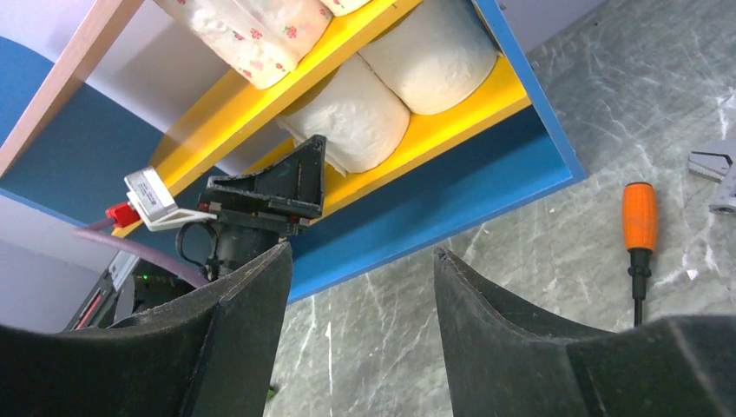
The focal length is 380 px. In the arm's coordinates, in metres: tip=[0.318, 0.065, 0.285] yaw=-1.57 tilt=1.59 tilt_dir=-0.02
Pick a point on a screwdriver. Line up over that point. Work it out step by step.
Screwdriver: pixel (640, 195)
Spot straight below the gripper: (583, 401)
Offset right in the image ≈ 0.109 m
Offset up in the image ≈ 0.145 m
Image right, in the arm's axes = (cos(yaw), sin(yaw)) = (cos(-1.57), sin(-1.57)) = (0.001, -1.000)
Image up, in the arm's axes = (-sin(yaw), cos(yaw)) = (1.000, 0.001)
Move = offset right * image right + offset up * image up = 0.109 * (0.001, -1.000) + 0.145 * (1.000, 0.001) = (0.145, -0.109) m
Target = tip + move = (0.318, 0.065) + (0.145, -0.109) = (0.463, -0.044) m
Length of the move = sqrt(0.145^2 + (-0.109)^2) = 0.181 m
Lined up already (within 0.02 m)? 0.181 >= 0.02, so no
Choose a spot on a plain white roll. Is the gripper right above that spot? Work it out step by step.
Plain white roll: pixel (430, 58)
Spot straight below the gripper: (583, 401)
Offset right in the image ≈ 0.017 m (measured in the arm's xy plane; from this camera angle, the point appears left of the landing spot)
Offset up in the image ≈ 0.239 m
Image right, in the arm's axes = (cos(yaw), sin(yaw)) = (cos(-1.57), sin(-1.57)) = (0.001, -1.000)
Image up, in the arm's axes = (-sin(yaw), cos(yaw)) = (1.000, 0.001)
Move = offset right * image right + offset up * image up = 0.017 * (0.001, -1.000) + 0.239 * (1.000, 0.001) = (0.239, -0.017) m
Target = tip + move = (0.318, 0.065) + (0.239, -0.017) = (0.557, 0.048) m
Length of the move = sqrt(0.239^2 + (-0.017)^2) = 0.240 m
Lined up (within 0.02 m)? 0.240 >= 0.02, so no
